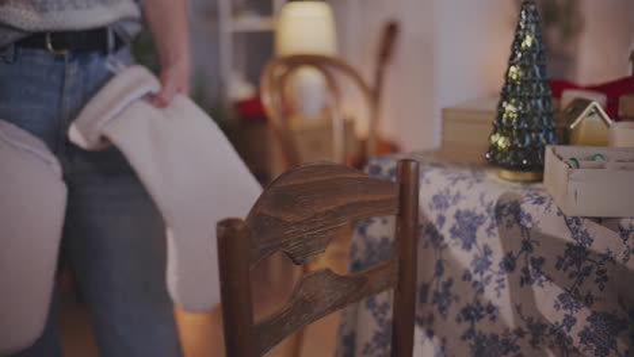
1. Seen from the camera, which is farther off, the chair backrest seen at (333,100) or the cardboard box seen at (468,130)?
The chair backrest.
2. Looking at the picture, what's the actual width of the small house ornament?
~0.11 meters.
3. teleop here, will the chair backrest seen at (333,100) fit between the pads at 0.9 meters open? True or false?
True.
